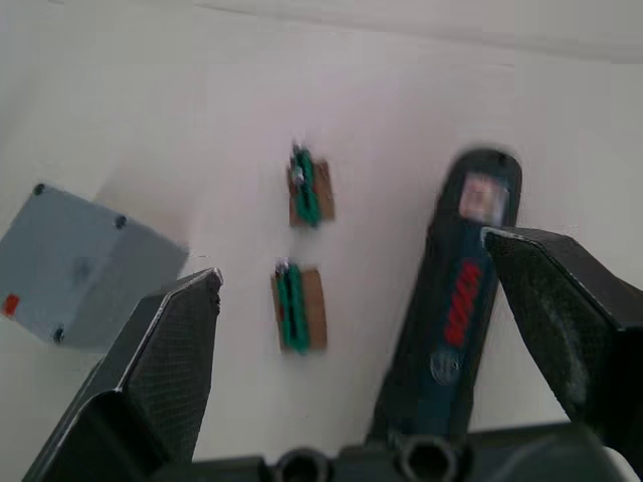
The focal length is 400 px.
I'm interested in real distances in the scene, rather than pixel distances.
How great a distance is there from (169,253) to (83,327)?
0.182 ft

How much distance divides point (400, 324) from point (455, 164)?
8.3 cm

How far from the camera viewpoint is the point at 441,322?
0.526ft

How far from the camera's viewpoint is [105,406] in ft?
0.195

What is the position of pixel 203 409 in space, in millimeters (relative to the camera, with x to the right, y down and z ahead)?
(-25, 37, 84)

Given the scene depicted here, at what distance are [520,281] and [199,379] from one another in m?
0.073

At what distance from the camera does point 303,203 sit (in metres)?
0.222

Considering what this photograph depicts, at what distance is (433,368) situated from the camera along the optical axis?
15.4 cm

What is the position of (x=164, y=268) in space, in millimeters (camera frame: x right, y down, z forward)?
(-87, 17, 216)

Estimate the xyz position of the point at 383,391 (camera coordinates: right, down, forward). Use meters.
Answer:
(0.025, 0.062, 0.159)

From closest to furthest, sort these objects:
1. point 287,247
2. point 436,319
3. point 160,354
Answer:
point 160,354
point 436,319
point 287,247

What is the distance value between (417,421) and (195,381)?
100 millimetres

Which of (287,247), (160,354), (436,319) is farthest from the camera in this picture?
(287,247)

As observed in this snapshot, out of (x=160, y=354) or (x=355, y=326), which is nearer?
(x=160, y=354)

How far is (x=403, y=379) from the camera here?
0.155 metres

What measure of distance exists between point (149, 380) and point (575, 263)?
78mm

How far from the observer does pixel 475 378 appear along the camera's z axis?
0.162 meters

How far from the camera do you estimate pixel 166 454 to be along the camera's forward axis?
0.218 ft

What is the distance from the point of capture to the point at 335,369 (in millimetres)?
192

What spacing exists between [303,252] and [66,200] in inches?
4.76

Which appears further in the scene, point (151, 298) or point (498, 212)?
point (498, 212)

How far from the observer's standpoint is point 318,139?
0.239 meters

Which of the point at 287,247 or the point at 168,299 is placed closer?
the point at 168,299
